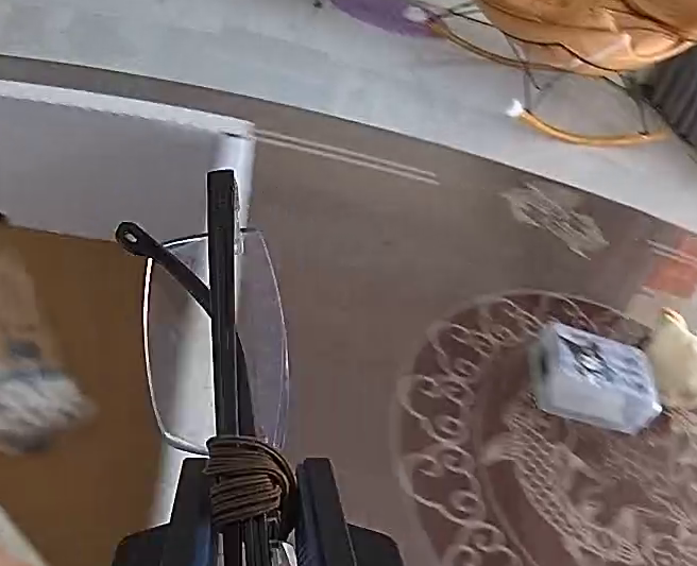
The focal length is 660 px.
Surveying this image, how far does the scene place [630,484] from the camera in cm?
40.0

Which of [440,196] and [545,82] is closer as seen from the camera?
[440,196]

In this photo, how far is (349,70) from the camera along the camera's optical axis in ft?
6.42

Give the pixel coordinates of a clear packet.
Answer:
[10, 353]

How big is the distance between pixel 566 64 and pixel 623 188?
43.1 centimetres

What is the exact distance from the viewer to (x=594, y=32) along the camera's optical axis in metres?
1.67

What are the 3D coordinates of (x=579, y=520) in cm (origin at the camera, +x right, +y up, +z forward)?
(14.6, -14.2, 36.6)

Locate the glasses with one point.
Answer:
(219, 337)

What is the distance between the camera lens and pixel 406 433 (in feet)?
1.23

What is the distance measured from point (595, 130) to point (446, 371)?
1994 mm

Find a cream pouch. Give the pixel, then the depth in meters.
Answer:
[690,363], 0.446 meters

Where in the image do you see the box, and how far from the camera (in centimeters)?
(31, 108), 33.6 centimeters

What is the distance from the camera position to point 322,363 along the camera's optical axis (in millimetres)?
394

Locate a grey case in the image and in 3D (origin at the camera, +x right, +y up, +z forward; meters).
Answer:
(594, 376), at (0.166, -0.060, 0.414)

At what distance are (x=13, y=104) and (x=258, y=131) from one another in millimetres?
257

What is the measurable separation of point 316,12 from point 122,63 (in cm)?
84.3

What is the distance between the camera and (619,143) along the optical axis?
2.16 meters

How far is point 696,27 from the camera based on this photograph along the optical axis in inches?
72.23

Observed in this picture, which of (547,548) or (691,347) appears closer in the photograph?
(547,548)

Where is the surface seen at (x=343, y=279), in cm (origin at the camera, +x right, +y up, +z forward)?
(-0.3, 0.2, 45.4)

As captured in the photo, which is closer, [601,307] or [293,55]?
[601,307]

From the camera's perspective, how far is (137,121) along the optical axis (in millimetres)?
348
